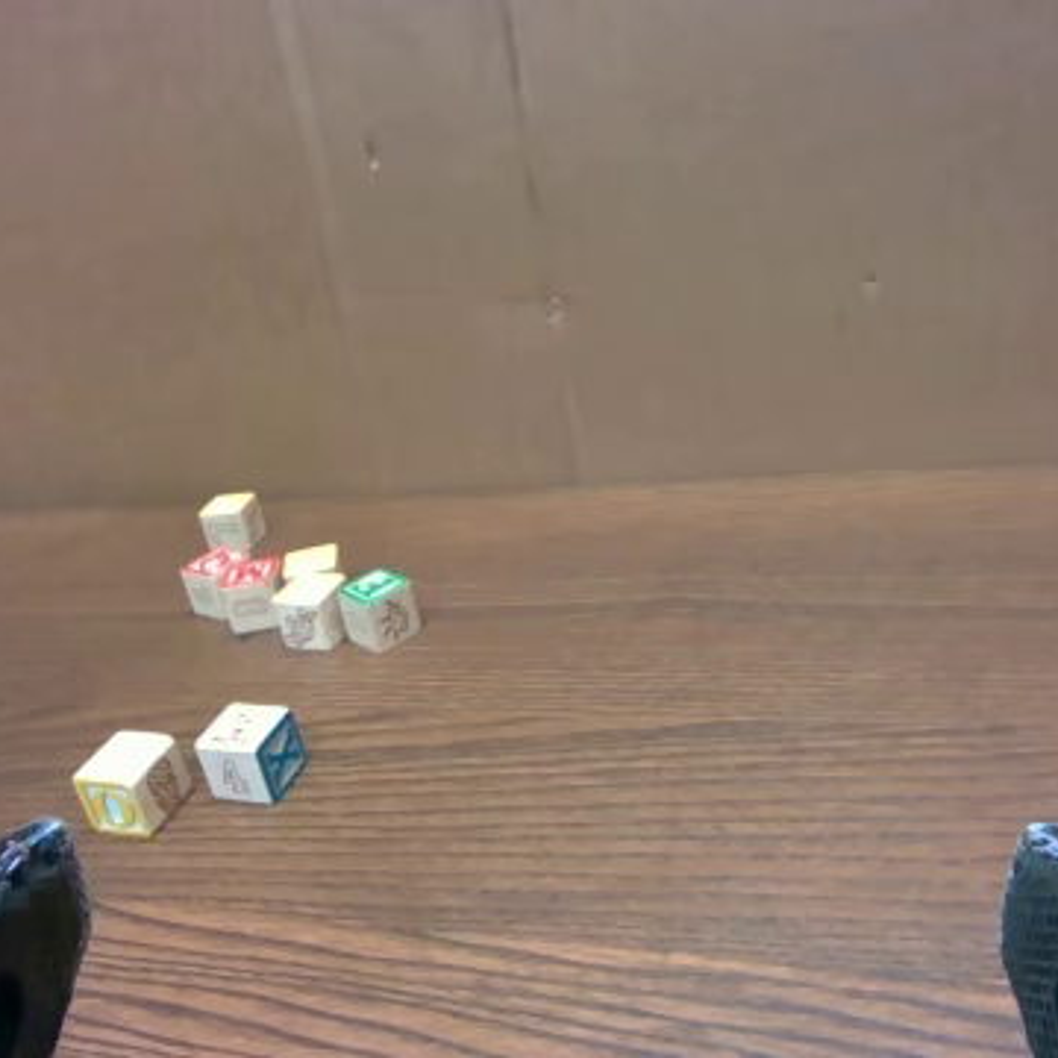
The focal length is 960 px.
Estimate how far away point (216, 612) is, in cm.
55.5
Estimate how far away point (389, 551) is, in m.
0.608
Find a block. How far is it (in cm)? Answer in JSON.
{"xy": [130, 780], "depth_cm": 38.5}
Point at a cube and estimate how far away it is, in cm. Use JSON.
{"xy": [380, 598], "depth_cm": 49.0}
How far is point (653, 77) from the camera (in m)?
0.532
